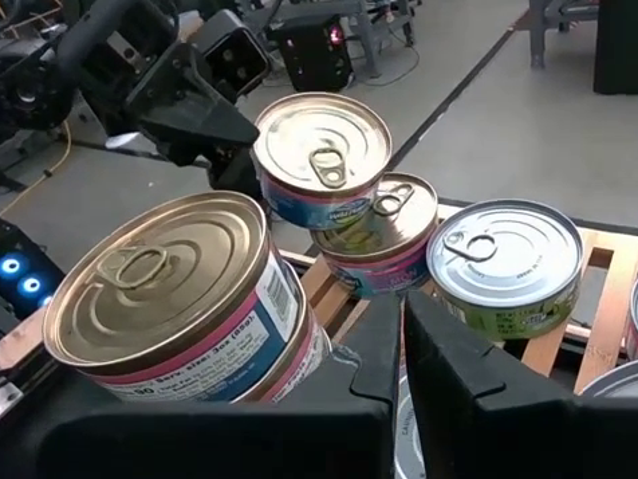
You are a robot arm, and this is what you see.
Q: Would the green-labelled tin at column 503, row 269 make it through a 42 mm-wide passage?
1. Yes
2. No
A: 2
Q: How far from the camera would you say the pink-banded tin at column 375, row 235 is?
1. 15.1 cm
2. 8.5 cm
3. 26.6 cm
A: 3
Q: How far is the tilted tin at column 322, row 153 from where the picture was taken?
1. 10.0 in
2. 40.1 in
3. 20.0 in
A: 1
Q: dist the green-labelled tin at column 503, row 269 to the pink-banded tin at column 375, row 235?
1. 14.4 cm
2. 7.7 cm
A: 2
